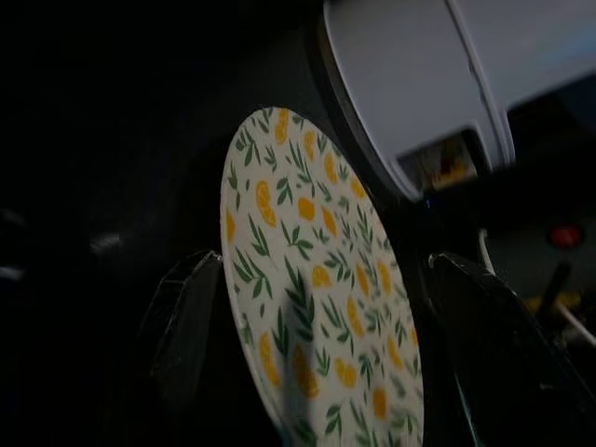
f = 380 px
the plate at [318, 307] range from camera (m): 0.19
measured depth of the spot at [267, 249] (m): 0.15
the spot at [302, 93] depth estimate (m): 0.29
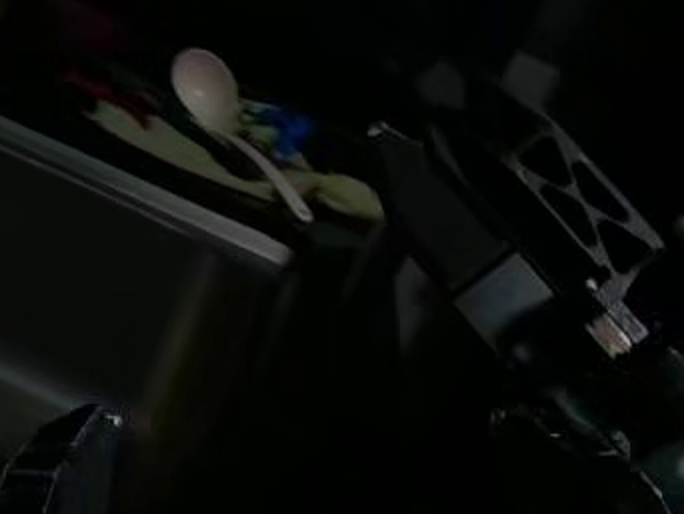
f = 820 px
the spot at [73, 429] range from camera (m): 0.10
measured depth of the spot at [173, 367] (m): 0.60
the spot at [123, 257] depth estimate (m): 0.60
